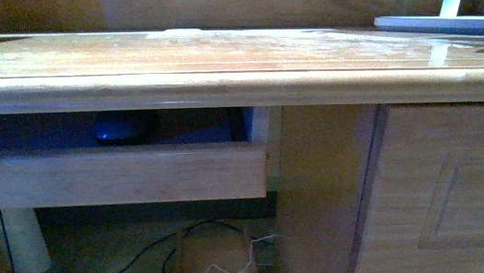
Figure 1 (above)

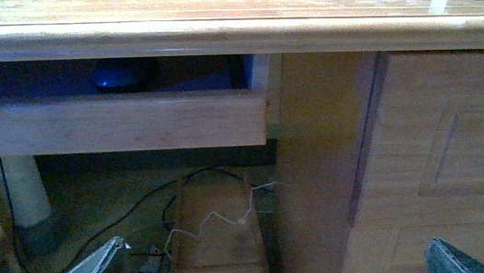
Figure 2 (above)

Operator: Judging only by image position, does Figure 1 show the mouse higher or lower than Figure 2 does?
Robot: lower
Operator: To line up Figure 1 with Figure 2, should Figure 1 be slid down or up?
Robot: up
